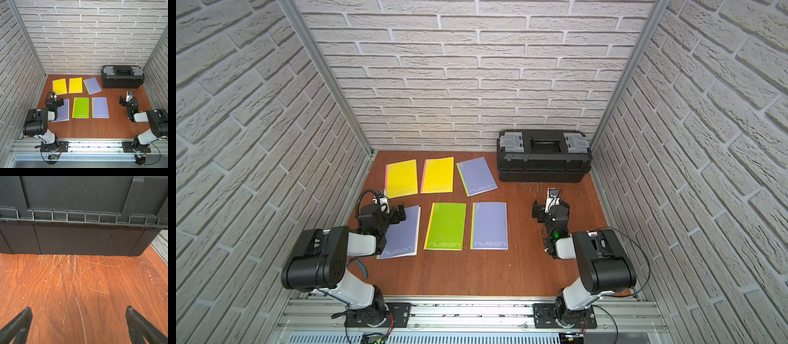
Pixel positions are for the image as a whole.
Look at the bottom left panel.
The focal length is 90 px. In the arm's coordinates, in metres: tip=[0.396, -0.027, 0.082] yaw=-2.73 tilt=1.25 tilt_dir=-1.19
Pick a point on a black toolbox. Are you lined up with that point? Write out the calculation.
Black toolbox: at (73, 238)
Spot straight below the gripper: (77, 329)
Error right in the picture ≈ -0.017 m
Error up in the picture ≈ 0.150 m
Picture right, in the arm's axes = (cos(yaw), sin(yaw)) = (cos(-2.73), sin(-2.73)) = (-0.916, -0.400)
Picture up, in the arm's axes = (-sin(yaw), cos(yaw)) = (0.400, -0.916)
Move = error right × picture right + error up × picture up = -0.017 × (-0.916, -0.400) + 0.150 × (0.400, -0.916) = (0.076, -0.131) m
New position = tip + move = (0.396, -0.027) + (0.076, -0.131) = (0.472, -0.158) m
Length of the move = √(0.076² + (-0.131)²) = 0.151 m
Lined up (within 0.02 m)? 0.151 ≥ 0.02, so no
